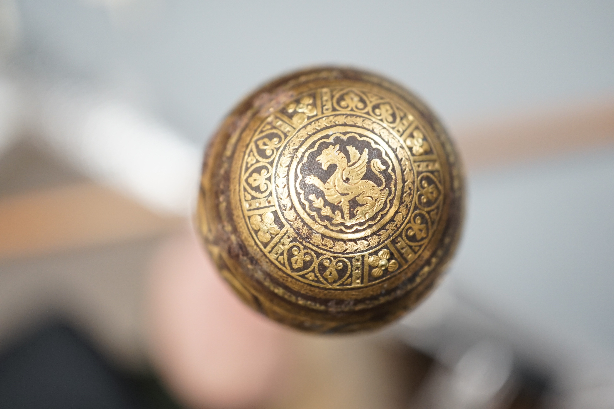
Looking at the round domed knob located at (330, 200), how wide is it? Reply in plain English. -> I'd put it at 3.3 cm.
